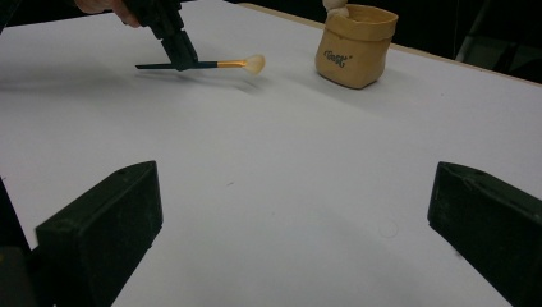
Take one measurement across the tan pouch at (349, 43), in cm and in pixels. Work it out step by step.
True size: about 7.6 cm
Edge pixels: (322, 35), (386, 54)
Apparent size = sqrt((386 - 322)^2 + (54 - 35)^2) = 67 px
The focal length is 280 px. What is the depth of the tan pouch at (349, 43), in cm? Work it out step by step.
Distance = focal length * true size / apparent size = 280 * 7.6 / 67 = 31.8 cm
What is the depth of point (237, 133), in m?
0.261
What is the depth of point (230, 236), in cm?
17.8
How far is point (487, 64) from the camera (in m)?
1.348
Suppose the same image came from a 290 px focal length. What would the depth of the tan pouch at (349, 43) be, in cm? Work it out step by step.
Distance = focal length * true size / apparent size = 290 * 7.6 / 67 = 32.9 cm
